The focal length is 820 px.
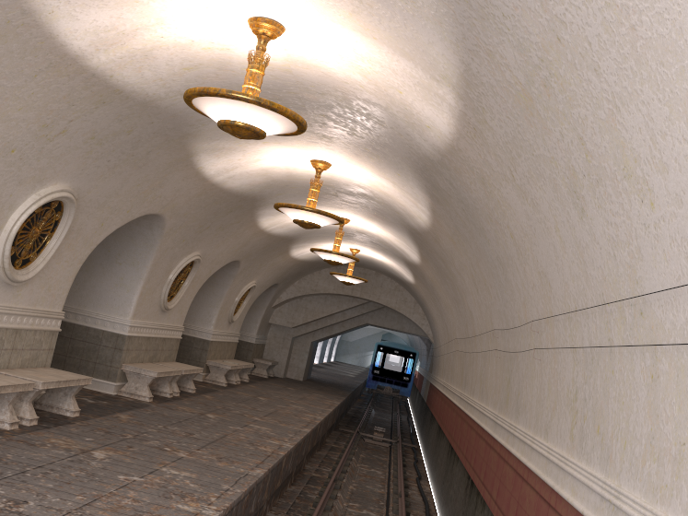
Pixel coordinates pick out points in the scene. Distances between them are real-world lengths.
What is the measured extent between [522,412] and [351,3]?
4.04 metres

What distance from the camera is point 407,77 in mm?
6427

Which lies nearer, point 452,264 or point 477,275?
point 477,275

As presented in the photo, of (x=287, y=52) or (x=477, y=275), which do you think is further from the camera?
(x=477, y=275)

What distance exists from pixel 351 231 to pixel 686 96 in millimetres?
15043

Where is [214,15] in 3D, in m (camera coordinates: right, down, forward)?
(-1.04, -1.94, 6.61)

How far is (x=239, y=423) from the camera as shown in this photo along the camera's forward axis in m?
13.1

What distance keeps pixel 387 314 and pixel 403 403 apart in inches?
739

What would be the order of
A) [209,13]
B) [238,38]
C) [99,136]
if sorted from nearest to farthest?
[209,13] → [238,38] → [99,136]

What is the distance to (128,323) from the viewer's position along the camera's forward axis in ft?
43.3

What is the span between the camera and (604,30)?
3.32m

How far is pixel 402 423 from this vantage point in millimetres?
32132

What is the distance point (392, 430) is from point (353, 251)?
32.2ft

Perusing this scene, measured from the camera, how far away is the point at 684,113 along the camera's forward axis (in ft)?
9.75

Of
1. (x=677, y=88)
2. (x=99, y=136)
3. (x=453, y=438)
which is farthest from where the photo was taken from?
(x=453, y=438)

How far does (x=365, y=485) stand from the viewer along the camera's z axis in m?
16.7

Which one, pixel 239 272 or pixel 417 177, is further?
pixel 239 272

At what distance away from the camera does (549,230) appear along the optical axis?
562cm

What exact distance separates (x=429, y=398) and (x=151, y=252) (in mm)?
13408

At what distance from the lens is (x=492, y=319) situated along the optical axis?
32.4 ft

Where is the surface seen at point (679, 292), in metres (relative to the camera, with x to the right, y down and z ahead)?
(1.42, 0.15, 3.44)

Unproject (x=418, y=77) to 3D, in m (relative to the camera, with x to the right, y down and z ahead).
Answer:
(0.57, -1.37, 6.25)

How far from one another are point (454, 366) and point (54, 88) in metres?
11.2
